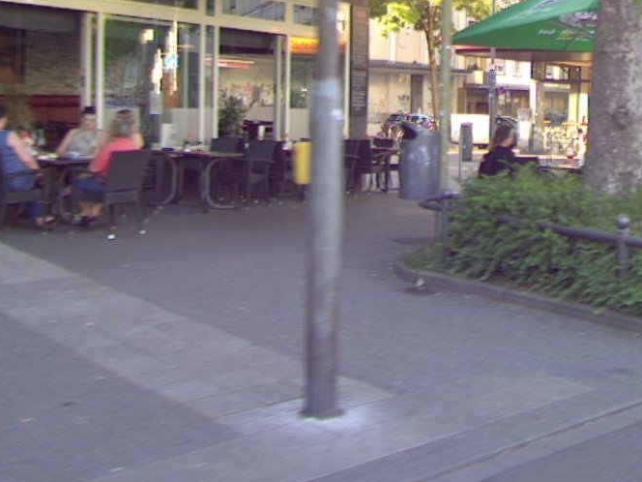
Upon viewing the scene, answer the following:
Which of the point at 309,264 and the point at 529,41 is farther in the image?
the point at 529,41

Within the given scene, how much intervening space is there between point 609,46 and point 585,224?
2305 millimetres

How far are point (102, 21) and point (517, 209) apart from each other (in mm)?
6665

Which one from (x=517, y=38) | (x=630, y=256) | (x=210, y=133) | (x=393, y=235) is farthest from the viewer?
(x=210, y=133)

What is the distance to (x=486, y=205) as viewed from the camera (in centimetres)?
771

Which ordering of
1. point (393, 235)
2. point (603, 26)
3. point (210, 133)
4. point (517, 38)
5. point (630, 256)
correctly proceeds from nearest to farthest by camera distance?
1. point (630, 256)
2. point (603, 26)
3. point (393, 235)
4. point (517, 38)
5. point (210, 133)

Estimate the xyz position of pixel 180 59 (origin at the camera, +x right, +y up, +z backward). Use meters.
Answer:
(-5.79, 7.30, -40.49)

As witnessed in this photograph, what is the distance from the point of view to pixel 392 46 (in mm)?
56090

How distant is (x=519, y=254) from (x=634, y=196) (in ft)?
3.91

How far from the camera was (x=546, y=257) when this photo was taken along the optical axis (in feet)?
22.8

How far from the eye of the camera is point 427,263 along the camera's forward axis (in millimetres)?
8035

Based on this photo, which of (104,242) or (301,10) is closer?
(104,242)

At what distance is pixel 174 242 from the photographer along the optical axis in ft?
31.8

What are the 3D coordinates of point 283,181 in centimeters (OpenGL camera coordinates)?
(-56, 92, -1541)

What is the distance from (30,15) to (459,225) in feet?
21.1

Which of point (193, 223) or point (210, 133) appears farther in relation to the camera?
point (210, 133)

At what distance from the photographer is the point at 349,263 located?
850cm

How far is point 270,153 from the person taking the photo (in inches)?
518

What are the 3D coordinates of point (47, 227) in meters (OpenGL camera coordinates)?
(-2.76, 0.16, -10.37)

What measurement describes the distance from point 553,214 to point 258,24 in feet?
27.3

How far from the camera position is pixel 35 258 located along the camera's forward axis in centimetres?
861

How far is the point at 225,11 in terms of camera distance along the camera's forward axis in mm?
13801

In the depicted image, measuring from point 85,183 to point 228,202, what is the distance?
3.24m
